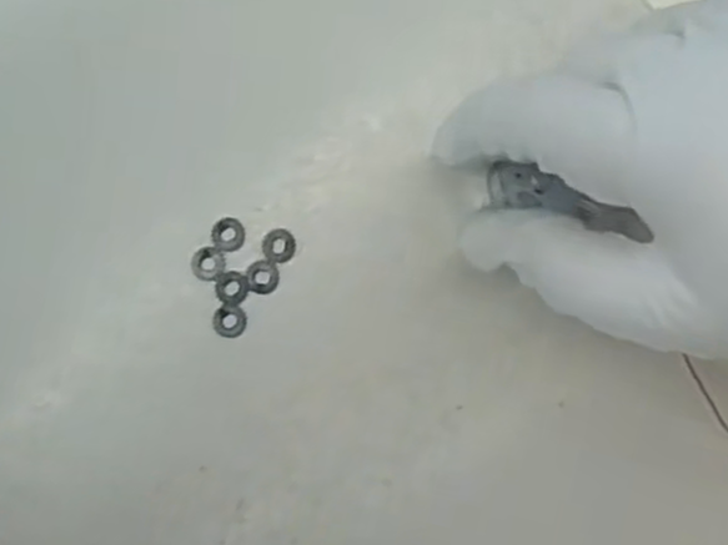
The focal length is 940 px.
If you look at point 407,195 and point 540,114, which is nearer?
point 540,114

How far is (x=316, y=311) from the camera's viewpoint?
0.960 feet

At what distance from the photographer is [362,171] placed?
29.4 centimetres

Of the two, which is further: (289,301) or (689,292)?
(289,301)

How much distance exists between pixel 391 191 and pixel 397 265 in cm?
2.3

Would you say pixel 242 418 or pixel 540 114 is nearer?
pixel 540 114

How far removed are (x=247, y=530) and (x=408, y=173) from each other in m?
0.121

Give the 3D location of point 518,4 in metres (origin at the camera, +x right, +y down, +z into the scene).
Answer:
(0.047, -0.083, 0.295)

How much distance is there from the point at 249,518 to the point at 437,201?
11.4 centimetres

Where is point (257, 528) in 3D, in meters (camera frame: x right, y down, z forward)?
(-0.033, 0.079, 0.291)

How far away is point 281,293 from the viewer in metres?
0.293

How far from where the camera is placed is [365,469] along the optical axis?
0.290 m

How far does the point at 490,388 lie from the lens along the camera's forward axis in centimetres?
28.9

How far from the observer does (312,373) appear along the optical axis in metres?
0.292

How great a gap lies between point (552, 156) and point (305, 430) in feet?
0.378

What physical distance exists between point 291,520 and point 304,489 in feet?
0.033

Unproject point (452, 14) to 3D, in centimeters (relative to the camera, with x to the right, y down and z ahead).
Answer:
(2.7, -8.1, 29.9)

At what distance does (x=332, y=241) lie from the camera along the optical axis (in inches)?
11.59

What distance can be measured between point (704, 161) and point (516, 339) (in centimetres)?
9.3

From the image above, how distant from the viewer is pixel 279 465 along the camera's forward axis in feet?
0.957

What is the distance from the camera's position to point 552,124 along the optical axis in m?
0.234
